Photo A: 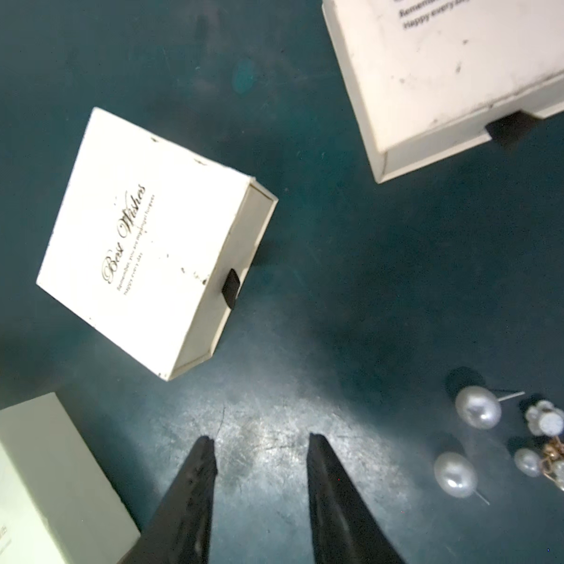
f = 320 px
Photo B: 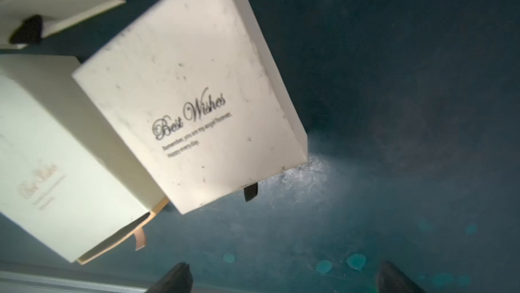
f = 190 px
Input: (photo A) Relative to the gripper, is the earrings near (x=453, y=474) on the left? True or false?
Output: false
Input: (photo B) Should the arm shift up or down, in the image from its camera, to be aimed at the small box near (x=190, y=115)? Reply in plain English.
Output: Go up to aim at the small box near (x=190, y=115).
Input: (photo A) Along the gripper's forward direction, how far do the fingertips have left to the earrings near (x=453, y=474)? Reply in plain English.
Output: Something like 0.5 inches.
